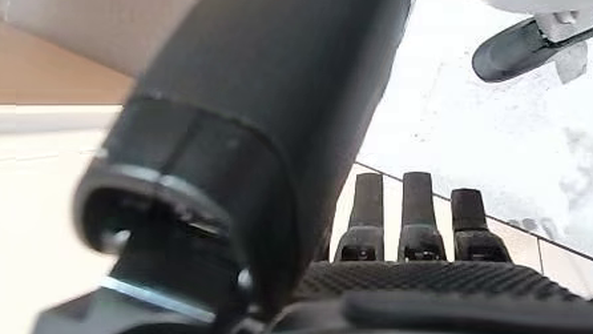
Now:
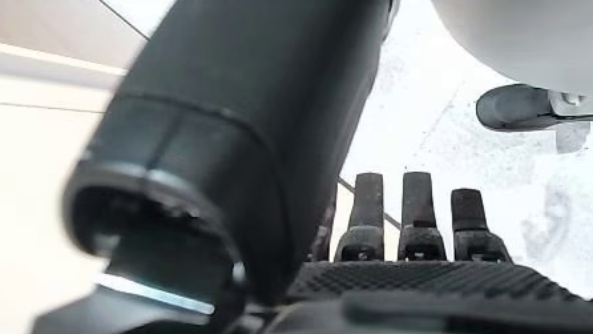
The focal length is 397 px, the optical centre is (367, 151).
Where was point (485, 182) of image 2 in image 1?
[497, 126]
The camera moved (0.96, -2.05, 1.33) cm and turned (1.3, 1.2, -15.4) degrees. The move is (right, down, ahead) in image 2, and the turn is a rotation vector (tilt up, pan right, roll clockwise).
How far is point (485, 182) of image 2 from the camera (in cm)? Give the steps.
Same point in image 1: (497, 126)
Lens distortion: small
With the camera's turn undone = (497, 126) rotated by (-1.3, -1.2, 15.4) degrees = (489, 169)
Disparity in y = 169 - 182 = -13 px
Pixels from centre = 169 - 151 = 18 px
Depth = (focal length * move down - pixels from centre * move ahead) / disparity = (397 * (-2.05) - 18 * 1.33) / (-13) = (-813.85 - 23.94) / (-13) = -837.79 / (-13) = 64.4 cm
